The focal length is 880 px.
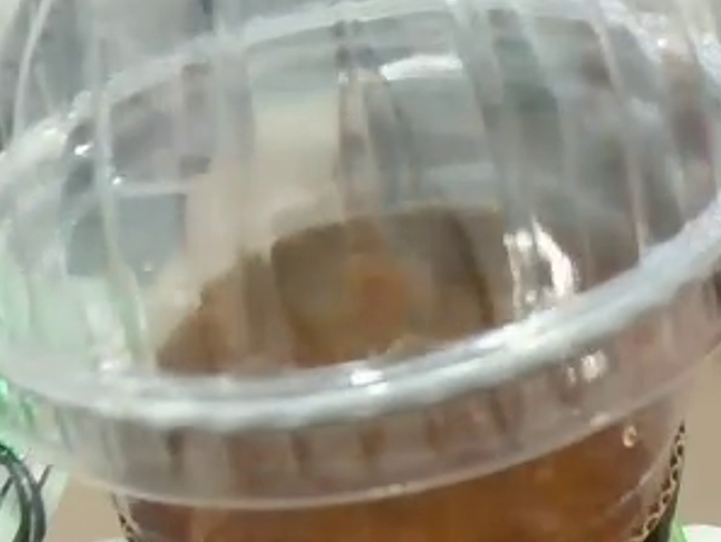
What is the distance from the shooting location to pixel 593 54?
8.0 centimetres

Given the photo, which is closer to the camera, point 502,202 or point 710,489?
point 502,202

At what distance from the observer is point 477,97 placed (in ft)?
0.258

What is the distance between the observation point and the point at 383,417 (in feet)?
0.252

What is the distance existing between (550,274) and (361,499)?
0.093 feet

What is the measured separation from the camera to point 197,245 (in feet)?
0.268

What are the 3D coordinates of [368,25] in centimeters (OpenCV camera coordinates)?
(0.1, -2.3, 7.9)

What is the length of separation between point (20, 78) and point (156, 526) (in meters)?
0.052

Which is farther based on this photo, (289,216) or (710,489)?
(710,489)

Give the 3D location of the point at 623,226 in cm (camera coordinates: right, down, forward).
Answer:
(2.5, -0.4, 8.0)

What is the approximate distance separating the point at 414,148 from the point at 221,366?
0.027 meters

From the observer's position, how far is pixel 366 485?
79mm

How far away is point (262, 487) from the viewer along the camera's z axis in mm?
80

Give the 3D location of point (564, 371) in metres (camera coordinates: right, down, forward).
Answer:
(0.018, 0.009, 0.078)

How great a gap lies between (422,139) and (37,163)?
0.039 metres

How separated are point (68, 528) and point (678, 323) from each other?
36.1 centimetres

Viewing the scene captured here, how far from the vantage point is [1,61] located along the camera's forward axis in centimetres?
8.7

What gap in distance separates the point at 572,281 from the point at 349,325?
0.82 inches

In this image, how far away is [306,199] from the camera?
0.080m

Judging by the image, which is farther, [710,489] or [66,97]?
[710,489]

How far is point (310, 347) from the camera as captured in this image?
0.263 feet
